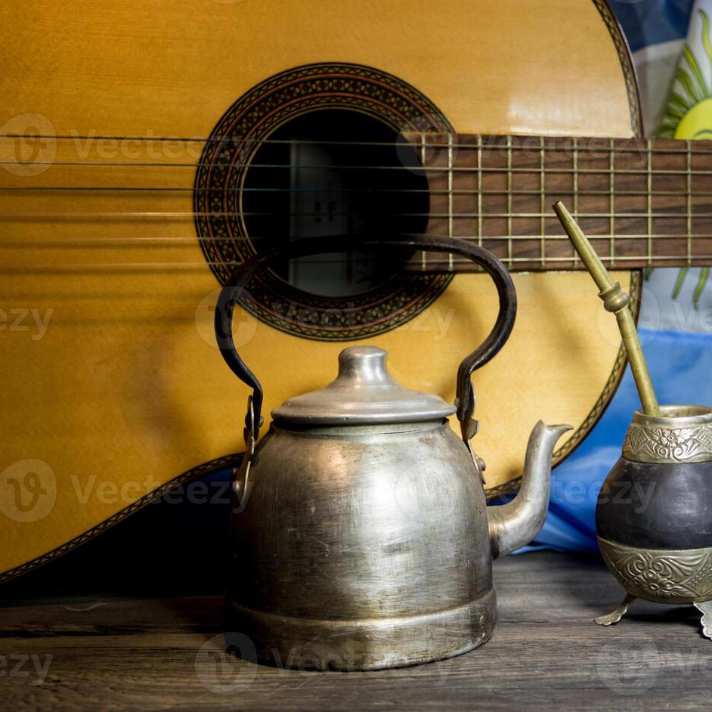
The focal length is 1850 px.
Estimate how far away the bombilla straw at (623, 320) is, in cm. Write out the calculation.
Edge pixels: (563, 202), (656, 415)
Physical size ≈ 9.6 cm
Size in the image = √((656 - 563)² + (415 - 202)²) = 232 px
Distance = focal length × physical size / size in the image = 1850 × 9.6 / 232 = 76.6 cm
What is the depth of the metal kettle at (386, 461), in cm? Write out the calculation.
Edge pixels: (386, 236), (386, 669)
Physical size ≈ 16.4 cm
Size in the image = 669 - 236 = 433 px
Distance = focal length × physical size / size in the image = 1850 × 16.4 / 433 = 70.1 cm
